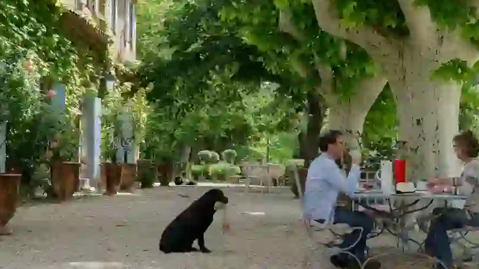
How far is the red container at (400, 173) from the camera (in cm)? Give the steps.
Edge pixels: (395, 158), (396, 184)
Actual span ≈ 25.3 cm
Apparent span = √((396 − 395)² + (184 − 158)²) = 26 px
Focal length ≈ 850 px
Depth = focal length × actual span / apparent span = 850 × 25.3 / 26 = 827.1 cm
